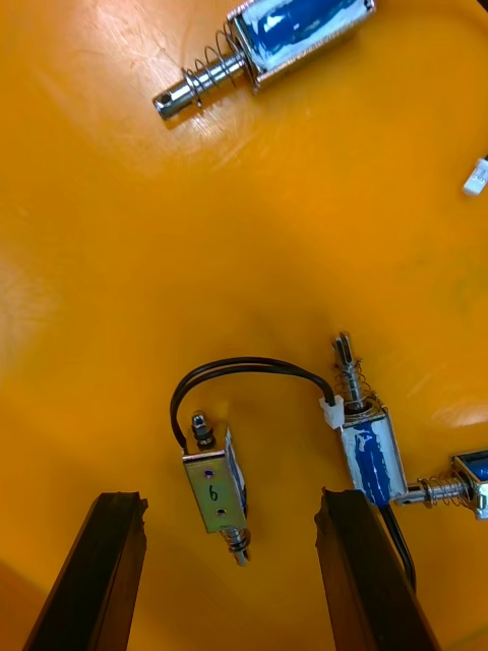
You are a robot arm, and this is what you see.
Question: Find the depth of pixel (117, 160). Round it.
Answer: I'd say 11 centimeters.

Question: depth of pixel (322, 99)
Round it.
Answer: 10 centimeters, roughly.

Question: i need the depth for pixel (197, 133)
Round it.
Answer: Approximately 10 centimeters.

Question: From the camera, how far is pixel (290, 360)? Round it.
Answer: That's 12 centimeters.

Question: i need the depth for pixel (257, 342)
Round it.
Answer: 12 centimeters, roughly.

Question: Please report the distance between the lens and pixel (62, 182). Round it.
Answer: It's roughly 11 centimeters from the lens.

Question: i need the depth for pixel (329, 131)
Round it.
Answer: Somewhere near 10 centimeters.

